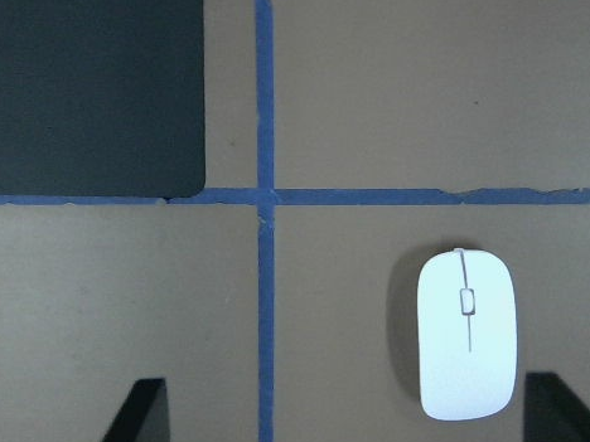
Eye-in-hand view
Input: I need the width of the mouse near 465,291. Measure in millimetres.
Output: Approx. 57 mm
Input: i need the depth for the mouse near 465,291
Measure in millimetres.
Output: Approx. 339 mm
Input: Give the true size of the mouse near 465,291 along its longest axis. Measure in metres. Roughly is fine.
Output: Approx. 0.11 m
